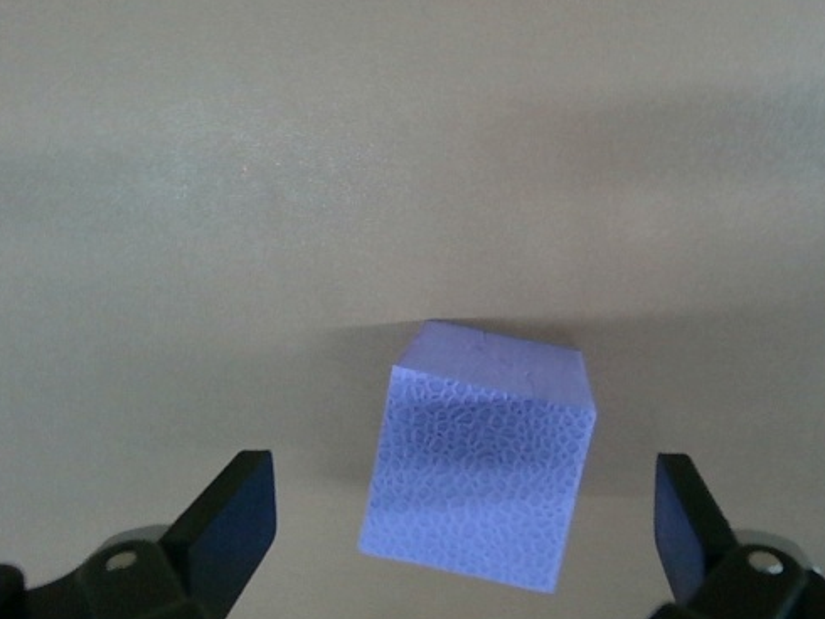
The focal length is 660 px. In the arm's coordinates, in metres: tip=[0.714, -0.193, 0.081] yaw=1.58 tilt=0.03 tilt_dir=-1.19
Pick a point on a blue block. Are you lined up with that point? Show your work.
Blue block: pixel (490, 414)
Going straight down, the gripper lands at: (472, 447)
Error right in the image: about 0.005 m
Error up in the image: about 0.011 m
Image right, in the arm's axes = (cos(yaw), sin(yaw)) = (cos(1.58), sin(1.58)) = (-0.009, 1.000)
Image up, in the arm's axes = (-sin(yaw), cos(yaw)) = (-1.000, -0.009)
Move = error right * image right + error up * image up = 0.005 * (-0.009, 1.000) + 0.011 * (-1.000, -0.009) = (-0.011, 0.005) m
Goal = tip + move = (0.714, -0.193) + (-0.011, 0.005) = (0.703, -0.188) m
Length of the move = sqrt((-0.011)^2 + 0.005^2) = 0.012 m
Lined up (within 0.02 m)? 0.012 < 0.02, so yes
